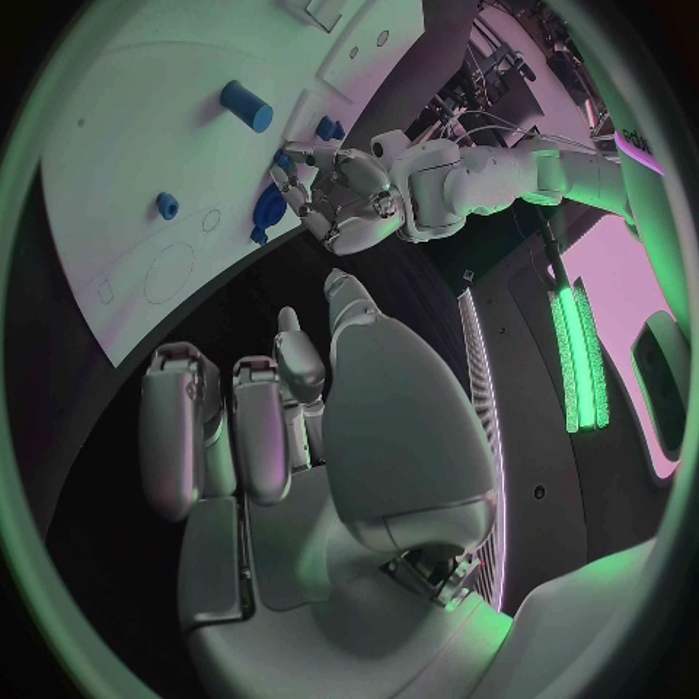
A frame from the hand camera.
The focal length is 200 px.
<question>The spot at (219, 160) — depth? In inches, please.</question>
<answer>4.7 inches</answer>
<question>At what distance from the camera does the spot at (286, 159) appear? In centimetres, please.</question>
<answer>17.8 centimetres</answer>
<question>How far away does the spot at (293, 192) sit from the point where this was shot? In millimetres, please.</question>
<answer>195 millimetres</answer>
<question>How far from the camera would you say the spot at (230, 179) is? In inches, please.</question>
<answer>5.8 inches</answer>
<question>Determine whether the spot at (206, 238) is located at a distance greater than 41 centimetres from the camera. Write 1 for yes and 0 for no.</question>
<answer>0</answer>
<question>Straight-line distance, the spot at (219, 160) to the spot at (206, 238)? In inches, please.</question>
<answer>3.1 inches</answer>
